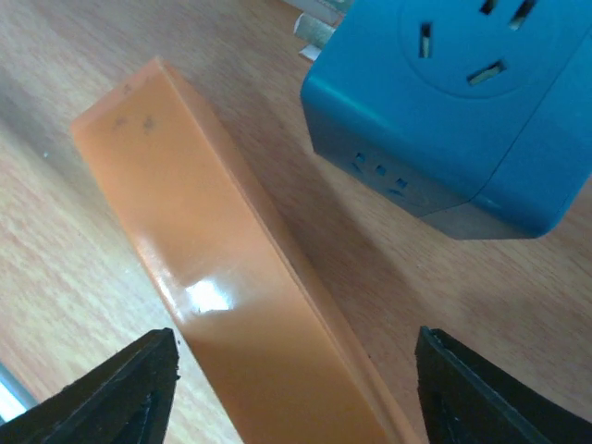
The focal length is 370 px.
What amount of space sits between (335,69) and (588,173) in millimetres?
53

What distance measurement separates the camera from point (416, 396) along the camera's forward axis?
126 mm

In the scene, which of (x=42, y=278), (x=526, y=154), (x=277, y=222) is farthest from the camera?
(x=42, y=278)

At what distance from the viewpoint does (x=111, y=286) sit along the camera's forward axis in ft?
0.461

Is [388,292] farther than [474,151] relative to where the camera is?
Yes

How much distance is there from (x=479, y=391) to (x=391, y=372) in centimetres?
6.9

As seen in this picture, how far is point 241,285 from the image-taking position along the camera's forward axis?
8.5 cm

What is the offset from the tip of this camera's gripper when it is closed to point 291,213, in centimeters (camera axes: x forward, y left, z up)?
(3.9, 0.1, 3.6)

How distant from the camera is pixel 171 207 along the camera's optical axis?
8.8 centimetres

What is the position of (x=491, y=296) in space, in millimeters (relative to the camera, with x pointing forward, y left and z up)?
(125, -69, -27)

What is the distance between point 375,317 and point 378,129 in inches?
3.04

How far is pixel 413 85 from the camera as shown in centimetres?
7.3

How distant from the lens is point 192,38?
143 mm

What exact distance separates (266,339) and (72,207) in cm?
10.7

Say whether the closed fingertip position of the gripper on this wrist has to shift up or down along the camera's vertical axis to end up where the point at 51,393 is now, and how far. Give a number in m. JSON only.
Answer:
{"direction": "down", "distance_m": 0.034}

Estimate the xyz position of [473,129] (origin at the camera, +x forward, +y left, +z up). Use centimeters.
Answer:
(7.0, -3.5, 1.7)

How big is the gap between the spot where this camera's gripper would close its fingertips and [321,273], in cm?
4.0

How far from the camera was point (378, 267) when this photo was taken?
130 millimetres

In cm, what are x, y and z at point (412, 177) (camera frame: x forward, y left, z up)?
(8.2, -2.7, 1.0)

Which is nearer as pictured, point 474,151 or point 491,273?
point 474,151

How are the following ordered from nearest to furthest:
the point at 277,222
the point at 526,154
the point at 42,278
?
the point at 526,154
the point at 277,222
the point at 42,278

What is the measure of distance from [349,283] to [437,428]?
57mm

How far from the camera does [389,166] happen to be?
0.086 meters

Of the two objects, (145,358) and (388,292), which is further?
(388,292)

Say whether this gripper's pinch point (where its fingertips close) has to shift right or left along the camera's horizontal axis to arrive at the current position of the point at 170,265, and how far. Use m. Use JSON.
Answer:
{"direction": "left", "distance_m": 0.030}

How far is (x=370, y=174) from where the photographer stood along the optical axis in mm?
107

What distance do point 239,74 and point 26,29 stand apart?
0.313 feet
